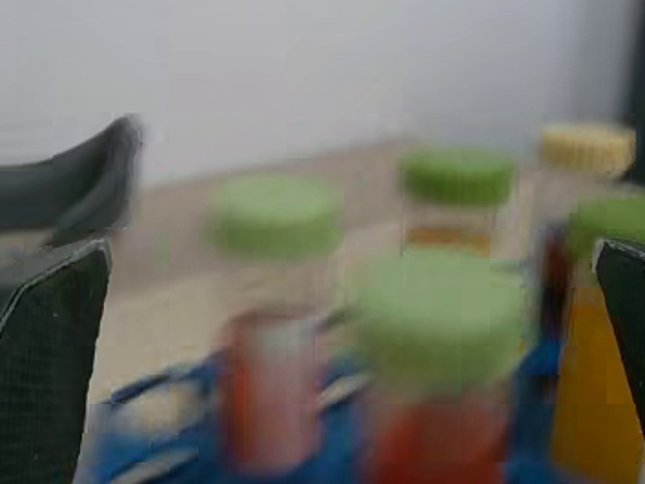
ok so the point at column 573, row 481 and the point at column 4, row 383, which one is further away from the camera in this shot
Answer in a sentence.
Of the pair the point at column 573, row 481 and the point at column 4, row 383, the one farther out is the point at column 573, row 481.
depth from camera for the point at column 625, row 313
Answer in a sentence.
The range from the camera to the point at column 625, row 313 is 9.7 centimeters.
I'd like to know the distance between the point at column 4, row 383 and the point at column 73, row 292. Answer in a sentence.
The segment joining the point at column 4, row 383 and the point at column 73, row 292 has a length of 2.1 centimeters.
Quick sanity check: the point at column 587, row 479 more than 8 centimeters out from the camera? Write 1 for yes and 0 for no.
1
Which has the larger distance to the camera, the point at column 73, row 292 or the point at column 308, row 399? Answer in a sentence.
Of the point at column 73, row 292 and the point at column 308, row 399, the more distant from the viewpoint is the point at column 308, row 399.
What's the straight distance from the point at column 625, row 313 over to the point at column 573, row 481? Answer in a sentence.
The point at column 625, row 313 and the point at column 573, row 481 are 12.4 centimeters apart.
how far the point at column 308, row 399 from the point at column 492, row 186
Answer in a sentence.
The vector from the point at column 308, row 399 to the point at column 492, row 186 has a length of 8.8 centimeters.
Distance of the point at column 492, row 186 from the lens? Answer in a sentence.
The range from the camera to the point at column 492, row 186 is 23.0 centimeters.
